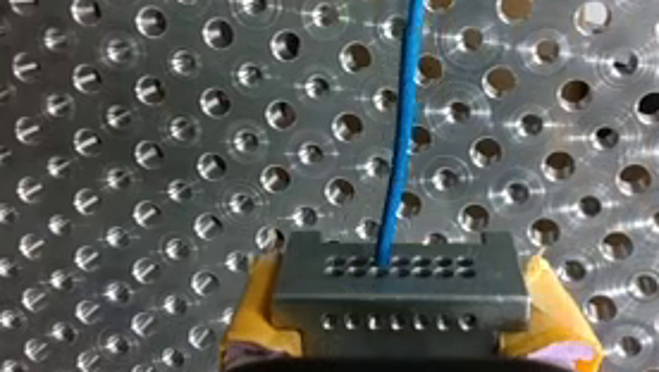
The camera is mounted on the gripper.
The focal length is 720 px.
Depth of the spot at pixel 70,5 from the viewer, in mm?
Looks like 215 mm.
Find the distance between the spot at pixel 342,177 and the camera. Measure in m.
0.21 m.
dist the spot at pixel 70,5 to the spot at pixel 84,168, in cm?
Approximately 5 cm.
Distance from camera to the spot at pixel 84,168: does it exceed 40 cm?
No.
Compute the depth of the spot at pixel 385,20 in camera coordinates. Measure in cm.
Depth: 19 cm.
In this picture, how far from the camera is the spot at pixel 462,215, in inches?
Close to 8 in.
